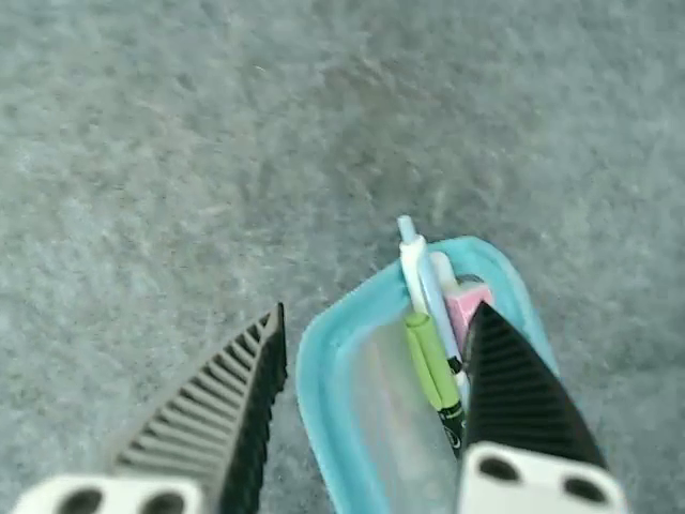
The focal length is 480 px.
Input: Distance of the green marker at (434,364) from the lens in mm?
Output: 146
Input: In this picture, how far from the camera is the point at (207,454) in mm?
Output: 82
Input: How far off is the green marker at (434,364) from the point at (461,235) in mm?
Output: 84
